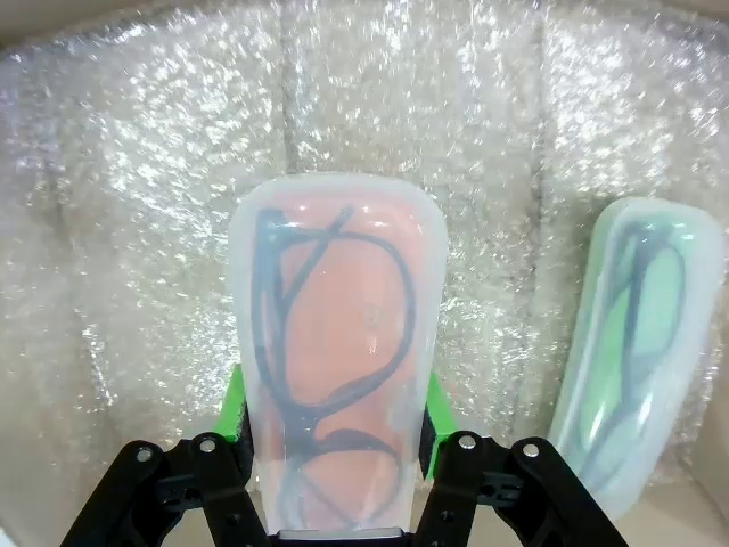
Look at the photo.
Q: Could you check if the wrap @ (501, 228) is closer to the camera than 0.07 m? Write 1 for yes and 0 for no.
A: 0
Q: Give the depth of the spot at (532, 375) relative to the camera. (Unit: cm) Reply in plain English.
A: The range from the camera to the spot at (532, 375) is 16.7 cm.
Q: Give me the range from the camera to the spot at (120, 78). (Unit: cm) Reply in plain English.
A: Relative to the camera, the spot at (120, 78) sits at a depth of 13.6 cm.
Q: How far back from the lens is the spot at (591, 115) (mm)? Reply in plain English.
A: The depth of the spot at (591, 115) is 132 mm.
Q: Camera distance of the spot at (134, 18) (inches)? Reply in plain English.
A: From the lens, the spot at (134, 18) is about 4.7 in away.
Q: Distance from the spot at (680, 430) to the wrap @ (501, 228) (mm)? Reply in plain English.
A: In the real scene, the wrap @ (501, 228) and the spot at (680, 430) are separated by 158 mm, point to point.
